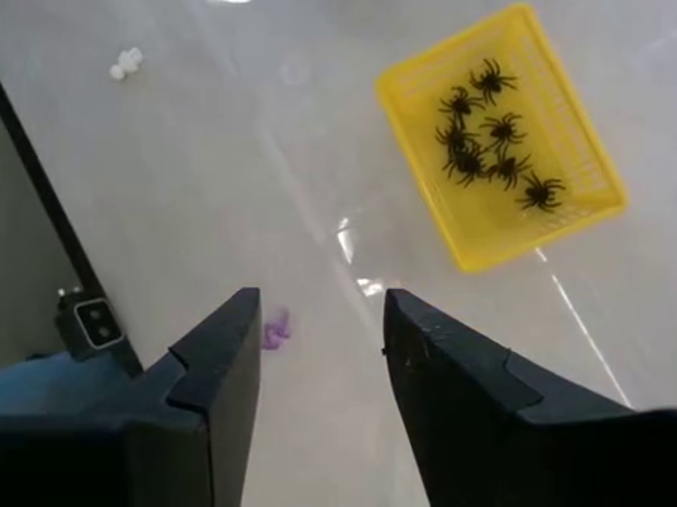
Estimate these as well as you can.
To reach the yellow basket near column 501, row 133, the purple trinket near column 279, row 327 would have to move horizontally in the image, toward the right.
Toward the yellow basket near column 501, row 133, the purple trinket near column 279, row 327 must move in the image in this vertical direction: up.
